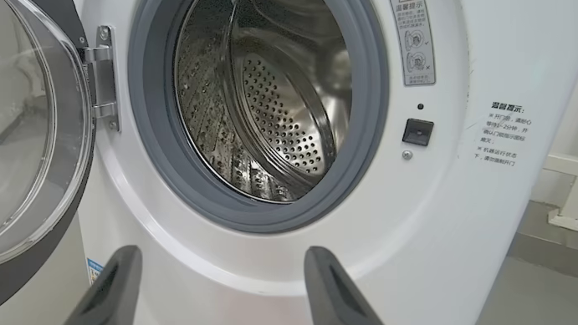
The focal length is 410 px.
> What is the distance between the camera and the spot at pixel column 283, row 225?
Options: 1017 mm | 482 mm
482 mm
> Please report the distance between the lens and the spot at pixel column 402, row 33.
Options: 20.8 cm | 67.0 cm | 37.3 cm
37.3 cm
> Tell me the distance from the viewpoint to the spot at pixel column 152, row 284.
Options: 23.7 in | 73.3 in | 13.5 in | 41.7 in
23.7 in
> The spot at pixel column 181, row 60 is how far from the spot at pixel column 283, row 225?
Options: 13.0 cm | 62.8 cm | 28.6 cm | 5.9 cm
28.6 cm
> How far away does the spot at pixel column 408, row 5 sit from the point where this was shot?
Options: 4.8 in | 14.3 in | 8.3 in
14.3 in
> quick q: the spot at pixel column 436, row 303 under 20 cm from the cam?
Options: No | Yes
No
